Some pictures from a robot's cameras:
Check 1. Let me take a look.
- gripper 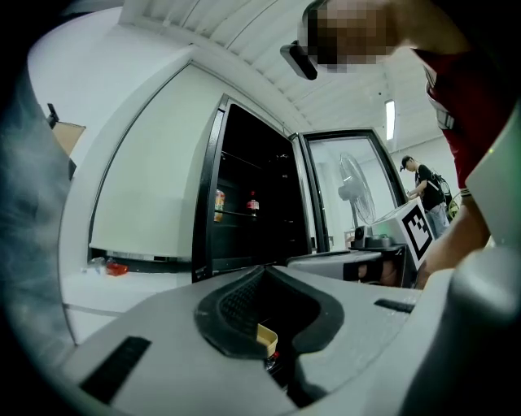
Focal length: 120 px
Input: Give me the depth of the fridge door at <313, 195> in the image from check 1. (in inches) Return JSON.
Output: {"answer_in": 16.3}
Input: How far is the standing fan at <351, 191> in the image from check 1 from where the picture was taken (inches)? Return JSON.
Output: {"answer_in": 16.7}
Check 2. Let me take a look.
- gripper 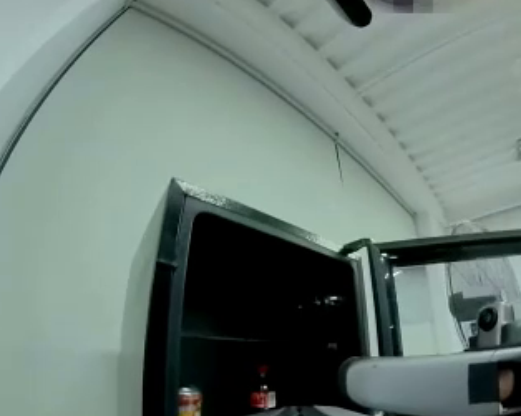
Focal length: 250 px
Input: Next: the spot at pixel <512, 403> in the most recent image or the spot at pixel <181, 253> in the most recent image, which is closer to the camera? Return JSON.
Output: {"answer": "spot at pixel <512, 403> in the most recent image"}
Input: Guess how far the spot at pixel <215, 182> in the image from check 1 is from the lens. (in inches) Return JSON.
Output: {"answer_in": 9.3}
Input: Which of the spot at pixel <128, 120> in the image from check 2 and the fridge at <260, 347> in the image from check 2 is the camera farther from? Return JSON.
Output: {"answer": "spot at pixel <128, 120> in the image from check 2"}
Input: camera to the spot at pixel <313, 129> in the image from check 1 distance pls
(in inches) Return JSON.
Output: {"answer_in": 96.2}
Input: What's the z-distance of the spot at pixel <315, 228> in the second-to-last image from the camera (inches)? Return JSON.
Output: {"answer_in": 15.8}
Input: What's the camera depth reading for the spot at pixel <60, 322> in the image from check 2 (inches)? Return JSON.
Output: {"answer_in": 22.7}
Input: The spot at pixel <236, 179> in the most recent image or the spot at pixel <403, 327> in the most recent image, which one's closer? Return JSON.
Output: {"answer": "spot at pixel <403, 327> in the most recent image"}
